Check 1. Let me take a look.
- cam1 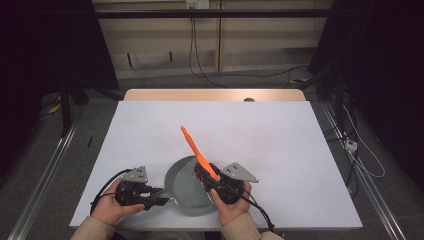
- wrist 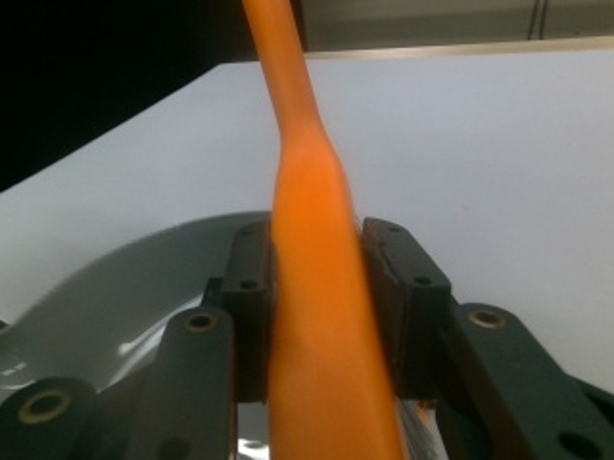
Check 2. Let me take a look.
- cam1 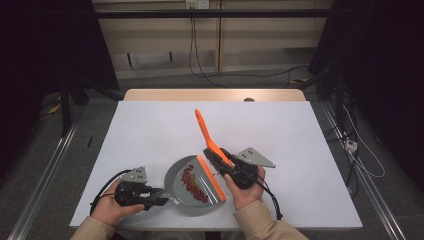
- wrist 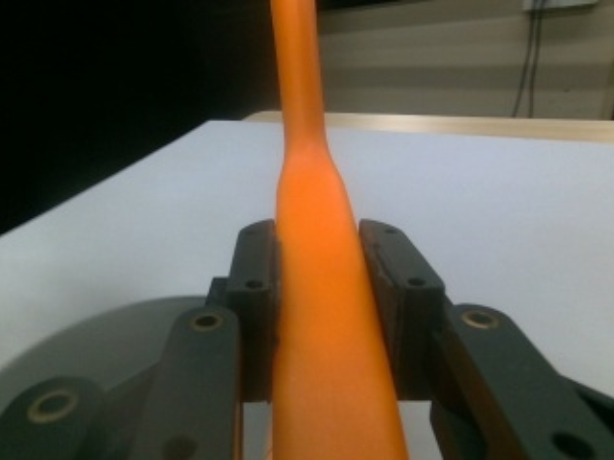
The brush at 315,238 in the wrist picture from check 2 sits 9.7 cm from the camera.
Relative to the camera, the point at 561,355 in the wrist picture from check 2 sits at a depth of 18.9 cm.
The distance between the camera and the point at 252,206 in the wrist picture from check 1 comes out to 25.5 cm.
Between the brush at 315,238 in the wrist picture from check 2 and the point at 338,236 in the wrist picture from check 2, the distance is 0.5 cm.
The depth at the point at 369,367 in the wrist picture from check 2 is 7.4 cm.
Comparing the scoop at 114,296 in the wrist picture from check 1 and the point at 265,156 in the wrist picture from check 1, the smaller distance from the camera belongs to the scoop at 114,296 in the wrist picture from check 1.
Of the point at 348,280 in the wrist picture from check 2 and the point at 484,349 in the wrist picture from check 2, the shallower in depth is the point at 484,349 in the wrist picture from check 2.
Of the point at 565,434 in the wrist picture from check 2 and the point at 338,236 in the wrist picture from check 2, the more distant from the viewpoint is the point at 338,236 in the wrist picture from check 2.
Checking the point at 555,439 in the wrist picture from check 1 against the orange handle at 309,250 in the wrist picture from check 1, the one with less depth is the point at 555,439 in the wrist picture from check 1.
